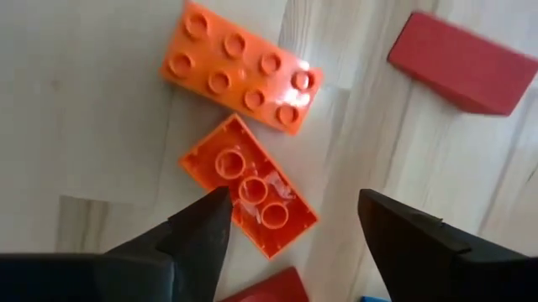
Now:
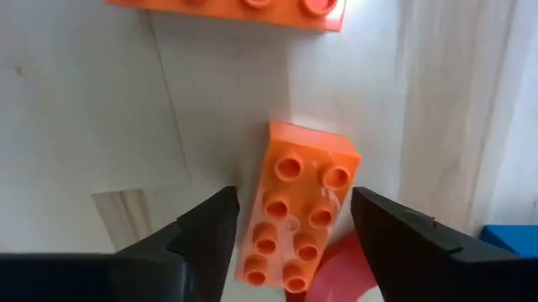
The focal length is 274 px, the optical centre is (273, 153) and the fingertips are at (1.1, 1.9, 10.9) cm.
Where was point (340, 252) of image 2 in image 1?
[253, 294]
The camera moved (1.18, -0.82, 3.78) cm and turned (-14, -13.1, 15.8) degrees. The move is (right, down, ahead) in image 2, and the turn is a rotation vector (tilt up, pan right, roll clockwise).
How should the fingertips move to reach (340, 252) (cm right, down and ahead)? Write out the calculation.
Match in image 1: (253, 294)
Lens distortion: small
Corrected for the turn = (253, 294) rotated by (14, 13.1, -15.8) degrees = (343, 212)
Disparity in y = 212 - 252 = -40 px
Pixels from centre = 212 - 153 = 59 px
Depth = (focal length * move down - pixels from centre * move ahead) / disparity = (274 * (-0.82) - 59 * 3.78) / (-40) = (-224.68 - 223.02) / (-40) = -447.7 / (-40) = 11.2 cm
Right of the camera = (x - centre x) * depth / focal length = (340 - 273) * 11.2 / 274 = 2.7 cm
Down from the camera = (y - centre y) * depth / focal length = (252 - 153) * 11.2 / 274 = 4.0 cm
From the fingertips = (right, down, depth) - fingertips = (2.7, 4.0, 11.2) - (1.1, 1.9, 10.9) = (1.6, 2.1, 0.3) cm
Between the fingers? no
